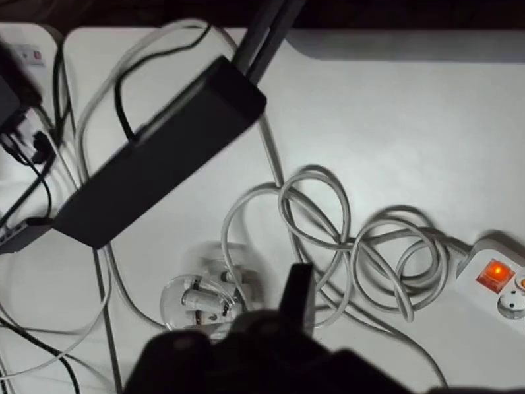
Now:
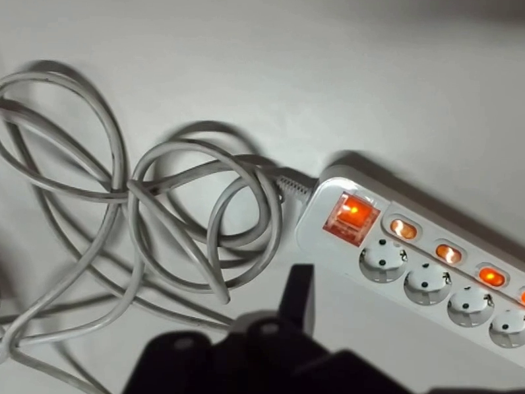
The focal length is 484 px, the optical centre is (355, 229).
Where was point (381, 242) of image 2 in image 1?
[512, 292]
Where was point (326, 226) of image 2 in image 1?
[477, 278]
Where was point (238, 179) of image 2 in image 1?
[419, 242]
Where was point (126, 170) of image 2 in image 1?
[348, 231]
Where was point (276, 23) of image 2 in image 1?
[457, 151]
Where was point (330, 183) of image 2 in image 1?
[483, 251]
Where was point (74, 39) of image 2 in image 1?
[333, 153]
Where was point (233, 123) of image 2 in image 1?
[420, 207]
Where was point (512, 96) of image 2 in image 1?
out of view
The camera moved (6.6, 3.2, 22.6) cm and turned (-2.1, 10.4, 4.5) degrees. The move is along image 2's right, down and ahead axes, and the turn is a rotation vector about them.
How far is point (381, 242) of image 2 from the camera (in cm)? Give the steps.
In image 1: (512, 292)
Lens distortion: small
Corrected for the turn = (512, 292) rotated by (2.1, -10.4, -4.5) degrees = (423, 263)
Parallax in x = 423 − 381 = 42 px
Pixels from centre = 423 − 355 = 68 px
Depth = (focal length × move right − pixels from centre × move ahead) / parallax = (484 × 6.6 − 68 × 22.6) / 42 = (3194.4 − 1536.8) / 42 = 1657.6 / 42 = 39.5 cm
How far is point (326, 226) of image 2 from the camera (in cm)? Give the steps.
In image 1: (477, 278)
Lens distortion: small
Corrected for the turn = (477, 278) rotated by (2.1, -10.4, -4.5) degrees = (389, 253)
Parallax in x = 389 − 326 = 63 px
Pixels from centre = 389 − 355 = 34 px
Depth = (focal length × move right − pixels from centre × move ahead) / parallax = (484 × 6.6 − 34 × 22.6) / 63 = (3194.4 − 768.4) / 63 = 2426 / 63 = 38.5 cm
